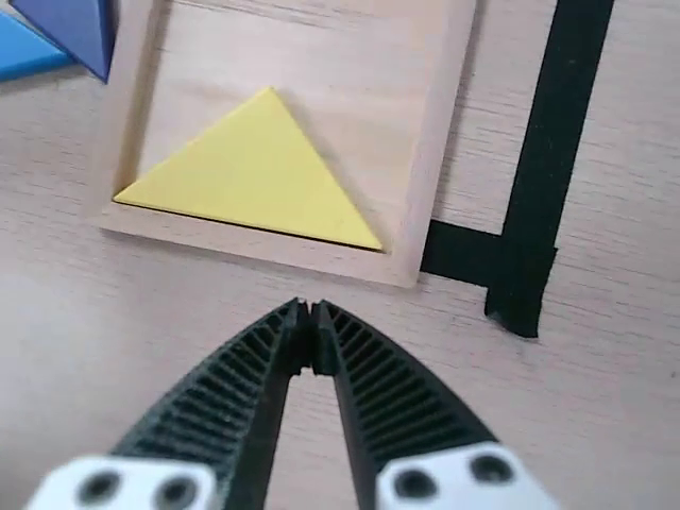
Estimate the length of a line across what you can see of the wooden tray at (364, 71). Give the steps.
Real span ≈ 11.9 cm
Opposite edges: (110, 80), (444, 144)
Span in pixels = √((444 - 110)² + (144 - 80)²) = 340 px
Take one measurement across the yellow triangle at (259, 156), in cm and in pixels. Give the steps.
Real span ≈ 4.7 cm
Opposite edges: (247, 226), (272, 89)
Span in pixels = √((272 - 247)² + (226 - 89)²) = 139 px
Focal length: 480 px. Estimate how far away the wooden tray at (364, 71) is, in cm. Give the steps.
Depth = focal length · real span / span in pixels = 480 · 11.9 / 340 = 16.8 cm
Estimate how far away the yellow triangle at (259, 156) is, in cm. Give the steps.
Depth = focal length · real span / span in pixels = 480 · 4.7 / 139 = 16.2 cm
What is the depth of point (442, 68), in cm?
16.5
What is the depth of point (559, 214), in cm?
16.9
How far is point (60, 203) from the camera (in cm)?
18.1
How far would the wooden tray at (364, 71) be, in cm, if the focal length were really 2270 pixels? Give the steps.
Depth = focal length · real span / span in pixels = 2270 · 11.9 / 340 = 79.5 cm
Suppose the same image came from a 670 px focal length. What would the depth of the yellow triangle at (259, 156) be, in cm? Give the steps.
Depth = focal length · real span / span in pixels = 670 · 4.7 / 139 = 22.7 cm
